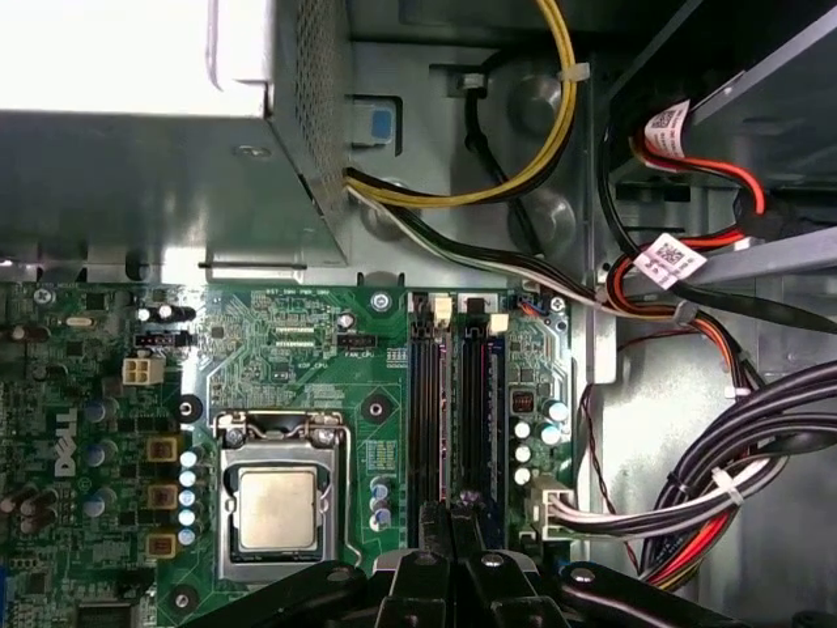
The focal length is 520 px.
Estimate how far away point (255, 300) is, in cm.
20.9
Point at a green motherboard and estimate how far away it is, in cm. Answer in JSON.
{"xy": [213, 438], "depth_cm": 20.4}
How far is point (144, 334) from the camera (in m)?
0.205
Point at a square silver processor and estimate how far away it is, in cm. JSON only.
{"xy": [277, 496], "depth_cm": 20.1}
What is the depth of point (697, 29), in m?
0.160
